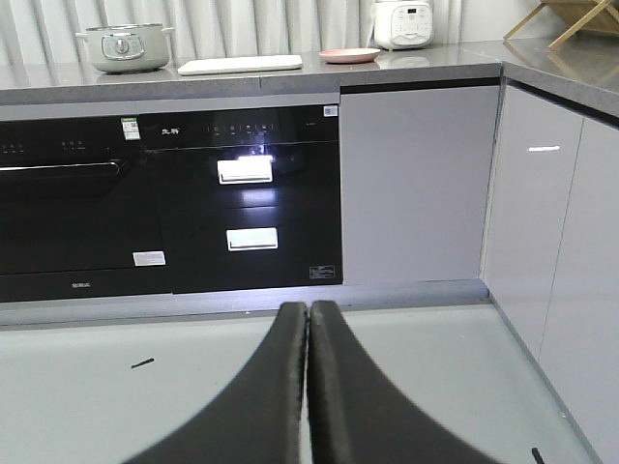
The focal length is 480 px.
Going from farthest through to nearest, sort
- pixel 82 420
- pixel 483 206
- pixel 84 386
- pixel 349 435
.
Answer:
pixel 483 206 → pixel 84 386 → pixel 82 420 → pixel 349 435

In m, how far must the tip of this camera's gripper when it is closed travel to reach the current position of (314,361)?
0.02

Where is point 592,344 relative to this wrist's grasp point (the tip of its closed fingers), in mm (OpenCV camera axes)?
(607, 246, 917)

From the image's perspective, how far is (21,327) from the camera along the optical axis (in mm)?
1678

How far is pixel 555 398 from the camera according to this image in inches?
49.84

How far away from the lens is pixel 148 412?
4.275 feet

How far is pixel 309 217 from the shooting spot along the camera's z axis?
153.9 cm

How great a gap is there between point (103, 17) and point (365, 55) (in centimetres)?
108.6

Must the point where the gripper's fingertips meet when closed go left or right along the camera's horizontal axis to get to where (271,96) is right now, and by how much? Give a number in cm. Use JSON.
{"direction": "left", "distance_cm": 10.8}

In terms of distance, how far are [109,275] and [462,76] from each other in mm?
1270

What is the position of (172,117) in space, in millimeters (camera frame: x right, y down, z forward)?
(-395, -286, 1391)

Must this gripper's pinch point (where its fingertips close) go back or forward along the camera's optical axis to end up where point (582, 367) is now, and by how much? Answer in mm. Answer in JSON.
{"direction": "forward", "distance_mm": 969}

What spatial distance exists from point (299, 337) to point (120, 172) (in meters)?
1.48

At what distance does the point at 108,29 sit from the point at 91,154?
0.38 metres

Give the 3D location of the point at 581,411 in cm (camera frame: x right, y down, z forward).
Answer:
(62.0, 44.5, 110.0)

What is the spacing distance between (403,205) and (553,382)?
631mm

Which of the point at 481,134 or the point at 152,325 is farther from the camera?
the point at 152,325

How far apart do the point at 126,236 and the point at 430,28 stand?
125.6 centimetres

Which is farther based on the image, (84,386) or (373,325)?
(373,325)

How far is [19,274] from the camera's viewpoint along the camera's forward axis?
1.59m

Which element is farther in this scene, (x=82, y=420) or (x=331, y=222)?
(x=331, y=222)

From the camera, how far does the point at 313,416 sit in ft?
0.34

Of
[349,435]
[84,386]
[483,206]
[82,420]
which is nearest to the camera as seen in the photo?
[349,435]

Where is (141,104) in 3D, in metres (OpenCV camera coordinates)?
(-0.477, -0.318, 1.373)

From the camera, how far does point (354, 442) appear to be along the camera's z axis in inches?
2.47

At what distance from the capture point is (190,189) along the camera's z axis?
1.49 metres

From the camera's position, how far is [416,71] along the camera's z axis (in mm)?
1342
